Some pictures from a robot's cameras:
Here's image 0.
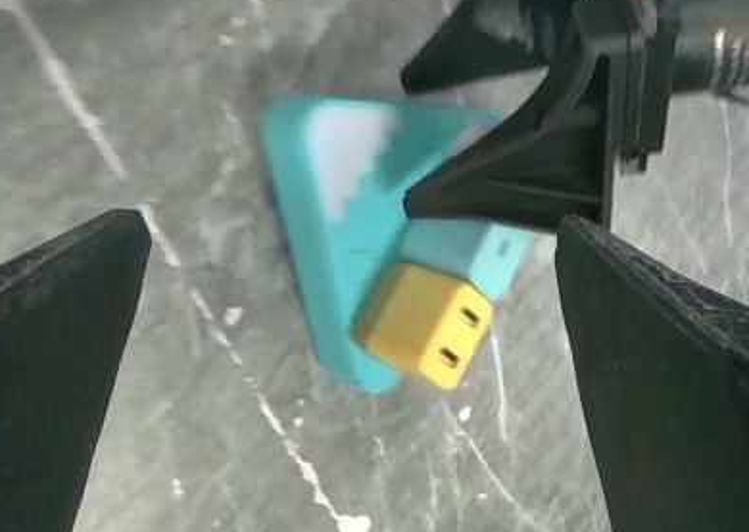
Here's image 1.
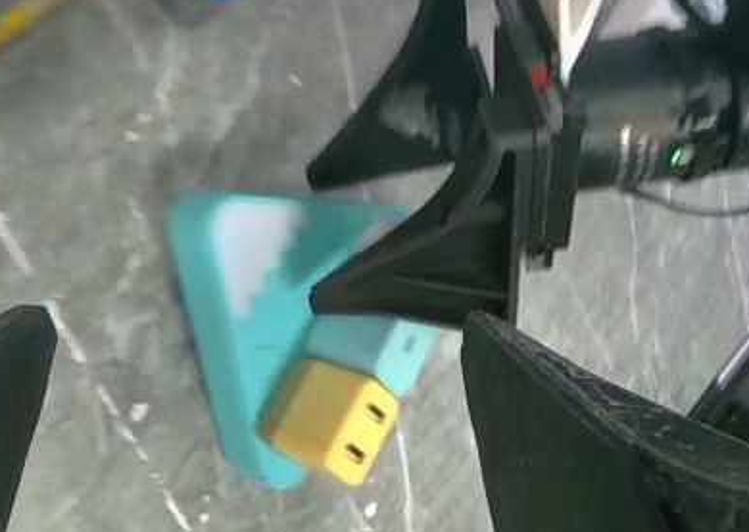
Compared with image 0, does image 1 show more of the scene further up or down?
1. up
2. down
1.
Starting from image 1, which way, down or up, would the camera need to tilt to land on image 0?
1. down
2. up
1.
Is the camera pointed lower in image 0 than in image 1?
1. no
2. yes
2.
